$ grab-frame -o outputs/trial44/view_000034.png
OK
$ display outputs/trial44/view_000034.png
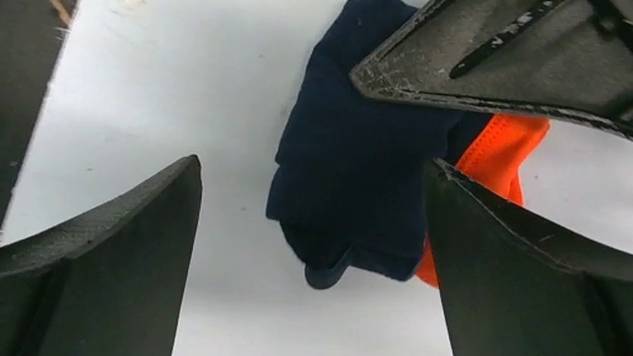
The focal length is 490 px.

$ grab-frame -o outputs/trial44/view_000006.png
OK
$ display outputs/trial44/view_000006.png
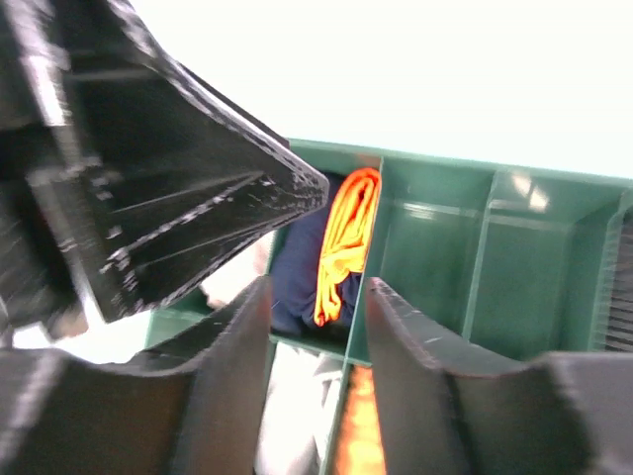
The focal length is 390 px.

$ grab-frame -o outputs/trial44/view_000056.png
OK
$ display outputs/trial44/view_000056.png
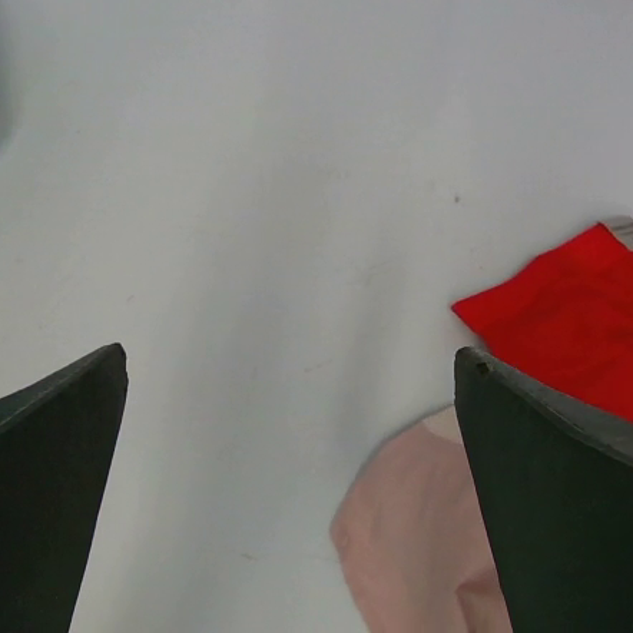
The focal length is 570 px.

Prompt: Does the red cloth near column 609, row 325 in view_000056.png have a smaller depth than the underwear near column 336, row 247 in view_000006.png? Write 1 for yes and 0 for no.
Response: 0

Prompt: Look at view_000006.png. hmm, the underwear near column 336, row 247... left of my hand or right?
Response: right

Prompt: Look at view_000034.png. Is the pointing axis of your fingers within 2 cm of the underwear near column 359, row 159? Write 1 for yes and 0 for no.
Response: 0

